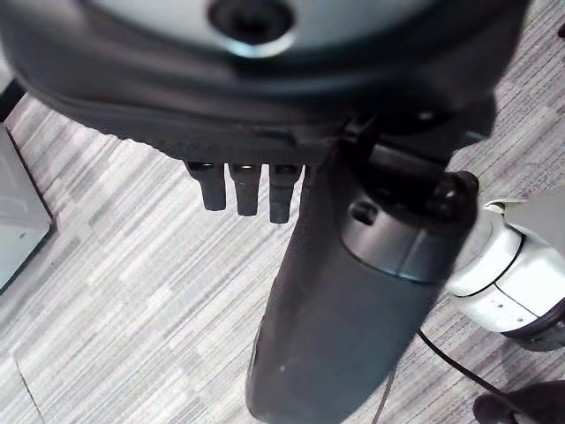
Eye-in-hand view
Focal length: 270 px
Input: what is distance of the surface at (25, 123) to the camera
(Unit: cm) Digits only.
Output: 95.0
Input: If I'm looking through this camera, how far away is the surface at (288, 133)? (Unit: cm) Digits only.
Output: 6.1
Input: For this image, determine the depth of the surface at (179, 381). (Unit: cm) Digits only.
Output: 68.0
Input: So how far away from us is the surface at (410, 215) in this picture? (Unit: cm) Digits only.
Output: 4.5
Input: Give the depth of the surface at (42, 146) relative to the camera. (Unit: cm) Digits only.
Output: 91.0
